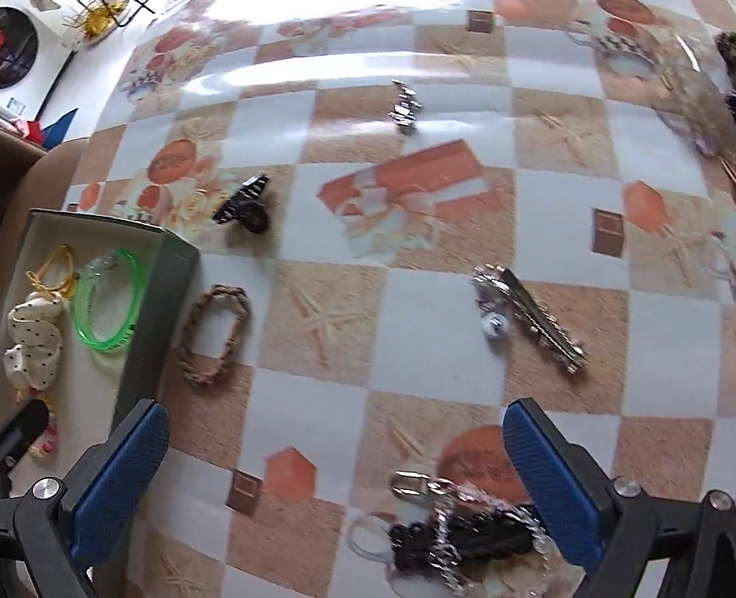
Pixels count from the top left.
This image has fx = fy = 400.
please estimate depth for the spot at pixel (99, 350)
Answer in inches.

9.2 inches

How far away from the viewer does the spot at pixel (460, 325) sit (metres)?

0.196 metres

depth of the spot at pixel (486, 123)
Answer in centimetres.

21.7 centimetres

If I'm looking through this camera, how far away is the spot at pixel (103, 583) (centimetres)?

18.1 centimetres

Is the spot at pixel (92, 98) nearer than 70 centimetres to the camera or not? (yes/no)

No

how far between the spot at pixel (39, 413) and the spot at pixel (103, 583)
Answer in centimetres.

15.8 centimetres

